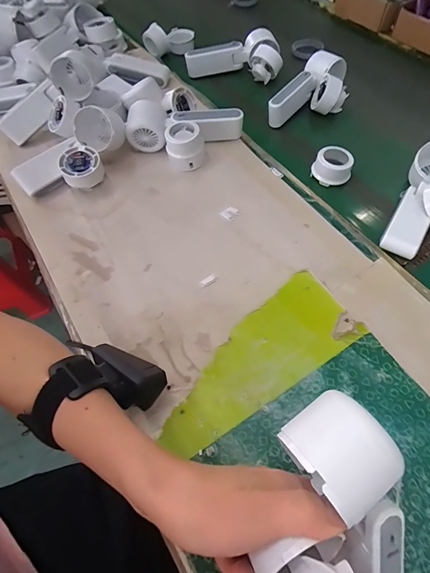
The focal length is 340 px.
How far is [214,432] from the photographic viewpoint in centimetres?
31.6

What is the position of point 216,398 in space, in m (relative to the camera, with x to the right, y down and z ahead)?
(0.001, 0.105, 0.328)

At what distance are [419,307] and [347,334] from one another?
0.089 m

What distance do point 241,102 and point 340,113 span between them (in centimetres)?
21.8

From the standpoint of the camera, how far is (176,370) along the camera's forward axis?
34.6cm

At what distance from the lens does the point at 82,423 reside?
0.237 m

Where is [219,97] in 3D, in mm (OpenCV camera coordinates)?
(9, -381, 680)

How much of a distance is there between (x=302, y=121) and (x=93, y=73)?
0.353 metres

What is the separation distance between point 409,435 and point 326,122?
1.530ft

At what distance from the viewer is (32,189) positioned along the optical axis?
463mm

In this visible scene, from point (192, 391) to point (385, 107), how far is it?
0.539 meters

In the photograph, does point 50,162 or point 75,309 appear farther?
point 50,162

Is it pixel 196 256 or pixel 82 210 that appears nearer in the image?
pixel 196 256

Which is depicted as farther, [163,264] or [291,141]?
[291,141]

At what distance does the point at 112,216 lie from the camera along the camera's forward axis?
1.497 feet

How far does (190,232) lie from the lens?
1.417ft

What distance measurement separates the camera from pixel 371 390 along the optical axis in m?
0.323

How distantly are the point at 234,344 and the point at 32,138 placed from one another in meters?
0.452

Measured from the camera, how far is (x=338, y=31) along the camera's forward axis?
0.723 metres

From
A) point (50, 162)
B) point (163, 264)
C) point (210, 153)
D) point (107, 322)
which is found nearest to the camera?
point (107, 322)

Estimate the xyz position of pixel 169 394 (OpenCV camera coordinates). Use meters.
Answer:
(-0.043, 0.103, 0.336)

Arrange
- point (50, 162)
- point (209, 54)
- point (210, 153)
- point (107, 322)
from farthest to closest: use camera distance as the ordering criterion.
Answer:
point (209, 54) → point (210, 153) → point (50, 162) → point (107, 322)

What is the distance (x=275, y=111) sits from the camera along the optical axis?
52.1 cm
